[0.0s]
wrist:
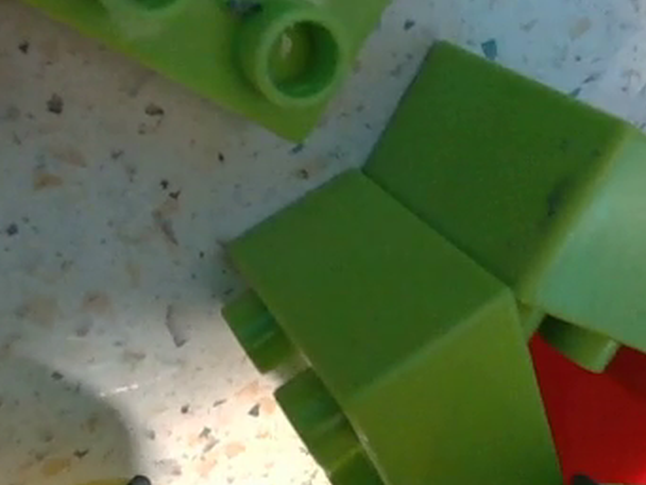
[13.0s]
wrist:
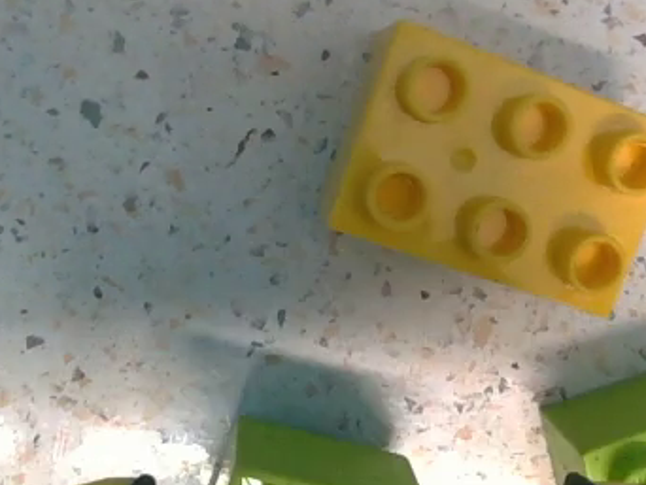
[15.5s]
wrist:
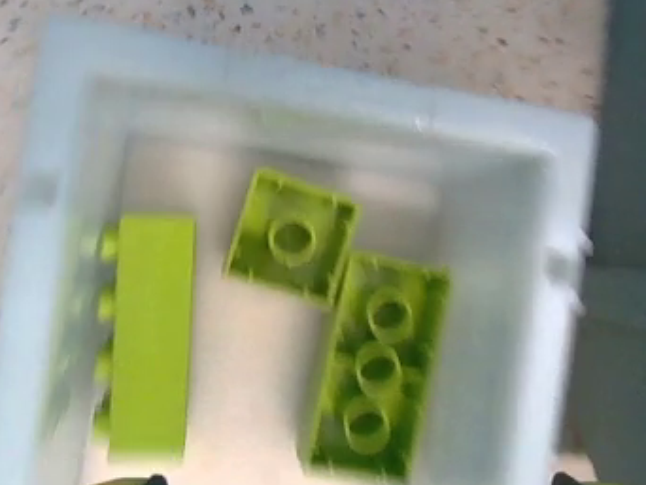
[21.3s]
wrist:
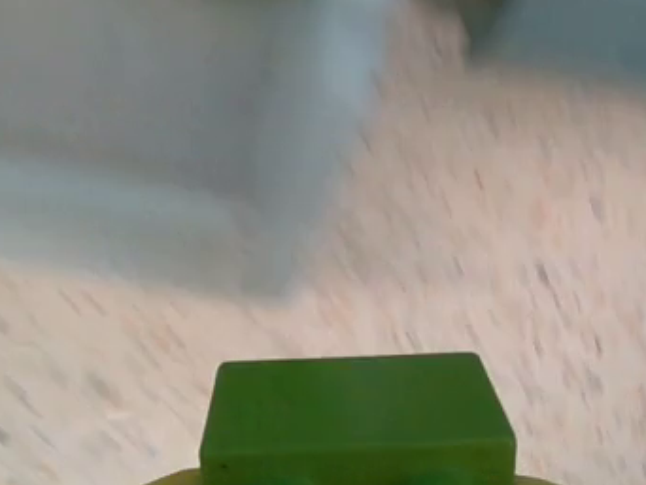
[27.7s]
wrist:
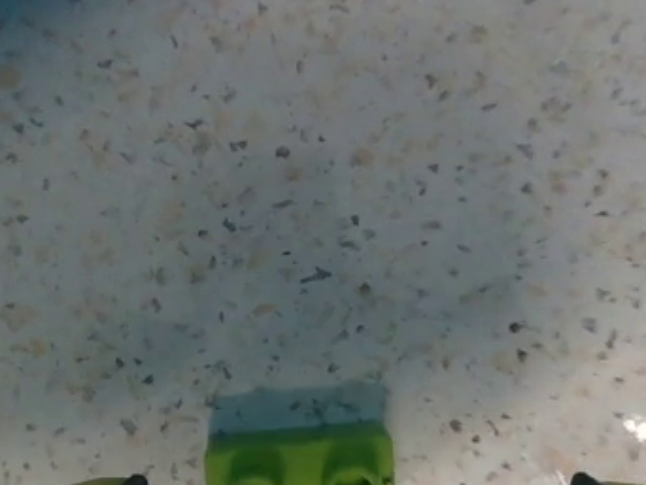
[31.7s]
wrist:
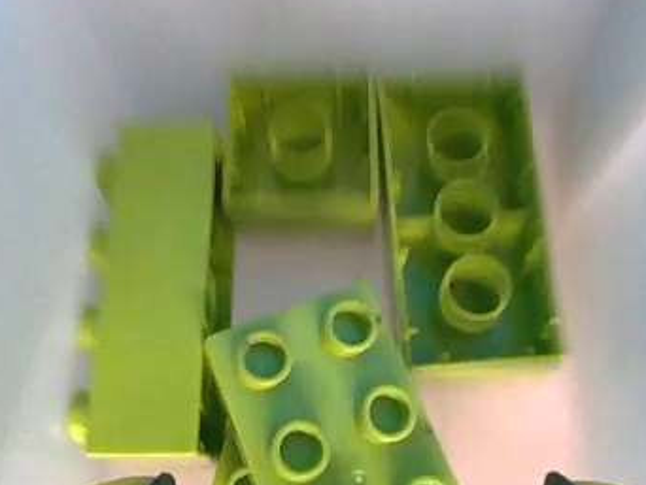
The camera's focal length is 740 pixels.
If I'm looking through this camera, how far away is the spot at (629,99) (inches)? 7.4 in
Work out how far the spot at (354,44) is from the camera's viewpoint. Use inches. 7.2 in
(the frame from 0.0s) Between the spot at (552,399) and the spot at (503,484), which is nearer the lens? the spot at (503,484)
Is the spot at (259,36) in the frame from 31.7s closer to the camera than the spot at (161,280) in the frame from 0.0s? nope
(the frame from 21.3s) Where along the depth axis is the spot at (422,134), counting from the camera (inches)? 8.2 in
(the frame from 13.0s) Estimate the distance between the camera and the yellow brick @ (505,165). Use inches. 4.3 in
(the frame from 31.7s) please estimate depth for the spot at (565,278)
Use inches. 7.7 in
